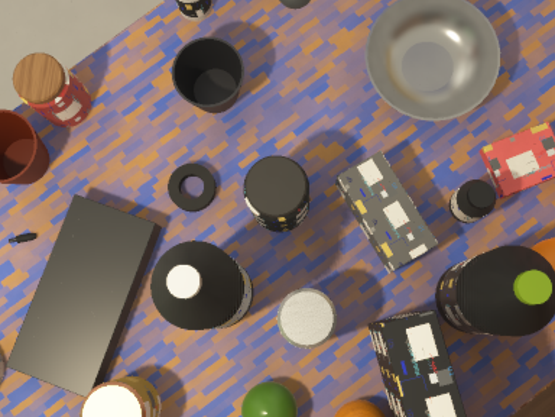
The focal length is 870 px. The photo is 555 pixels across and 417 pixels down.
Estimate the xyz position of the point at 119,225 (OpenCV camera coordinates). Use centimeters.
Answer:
(-19.4, 2.0, 106.7)

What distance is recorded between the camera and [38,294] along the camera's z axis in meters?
1.060

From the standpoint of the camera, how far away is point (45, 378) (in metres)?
1.047

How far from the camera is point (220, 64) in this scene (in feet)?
3.667

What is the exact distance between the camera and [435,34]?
1127mm

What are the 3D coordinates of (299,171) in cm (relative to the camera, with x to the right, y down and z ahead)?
(2.5, -4.1, 96.8)

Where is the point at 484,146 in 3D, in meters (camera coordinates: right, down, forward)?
(0.257, -0.077, 1.083)

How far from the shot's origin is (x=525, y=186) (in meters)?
1.075

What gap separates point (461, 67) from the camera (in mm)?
1120

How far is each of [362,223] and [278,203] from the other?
150 millimetres

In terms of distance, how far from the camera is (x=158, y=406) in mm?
1062

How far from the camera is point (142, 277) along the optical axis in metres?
1.101

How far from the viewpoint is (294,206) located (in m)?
0.964
